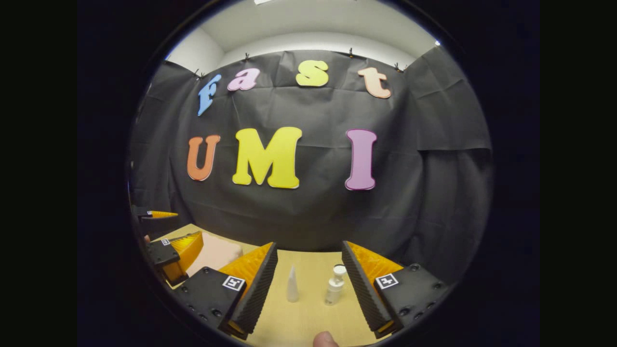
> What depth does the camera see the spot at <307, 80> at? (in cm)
69.7cm
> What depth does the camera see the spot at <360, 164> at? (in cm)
72.9cm
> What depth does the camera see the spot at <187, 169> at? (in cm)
83.3cm
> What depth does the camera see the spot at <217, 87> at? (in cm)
73.5cm
